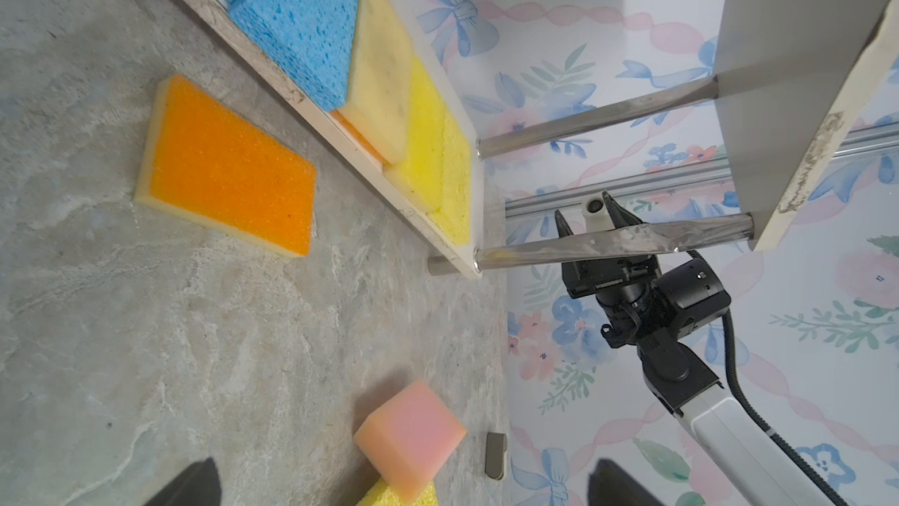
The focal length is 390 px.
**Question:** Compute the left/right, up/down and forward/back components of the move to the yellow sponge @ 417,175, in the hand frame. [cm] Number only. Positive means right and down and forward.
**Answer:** 1.6, -0.3, 25.4

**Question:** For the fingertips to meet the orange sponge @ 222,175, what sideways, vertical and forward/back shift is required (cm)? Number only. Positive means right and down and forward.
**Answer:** -10.7, -2.5, 17.2

